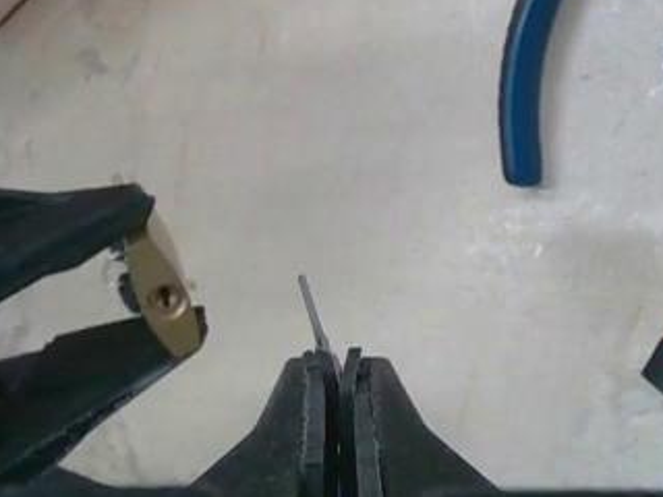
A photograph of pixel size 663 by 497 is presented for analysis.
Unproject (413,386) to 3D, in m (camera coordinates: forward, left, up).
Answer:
(0.398, -0.036, -0.060)

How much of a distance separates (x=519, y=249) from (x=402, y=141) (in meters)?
0.077

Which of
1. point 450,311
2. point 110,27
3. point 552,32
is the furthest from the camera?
point 110,27

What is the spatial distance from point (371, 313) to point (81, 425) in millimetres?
185

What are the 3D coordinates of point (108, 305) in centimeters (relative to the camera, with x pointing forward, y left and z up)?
(55.5, 13.5, -3.4)

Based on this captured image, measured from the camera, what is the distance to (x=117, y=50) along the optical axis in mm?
558

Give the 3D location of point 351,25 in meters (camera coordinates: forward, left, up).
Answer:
(0.428, -0.010, 0.107)

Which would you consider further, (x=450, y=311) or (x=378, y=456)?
(x=450, y=311)

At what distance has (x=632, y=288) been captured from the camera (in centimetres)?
33.1

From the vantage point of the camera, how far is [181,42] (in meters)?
0.515

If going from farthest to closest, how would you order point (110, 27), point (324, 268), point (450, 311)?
1. point (110, 27)
2. point (324, 268)
3. point (450, 311)

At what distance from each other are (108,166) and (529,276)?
30.2cm

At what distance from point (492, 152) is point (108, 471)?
0.317 m

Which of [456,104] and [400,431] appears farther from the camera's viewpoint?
[456,104]

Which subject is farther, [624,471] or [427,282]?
[427,282]

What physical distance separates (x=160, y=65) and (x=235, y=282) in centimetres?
14.5

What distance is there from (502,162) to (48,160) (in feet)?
1.200

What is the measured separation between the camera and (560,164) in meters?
0.351

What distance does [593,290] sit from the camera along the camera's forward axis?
341mm

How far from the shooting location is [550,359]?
0.353 metres

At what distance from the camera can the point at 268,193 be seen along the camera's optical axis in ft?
1.522

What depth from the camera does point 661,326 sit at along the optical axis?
32.3cm

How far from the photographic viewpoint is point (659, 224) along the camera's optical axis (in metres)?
0.324
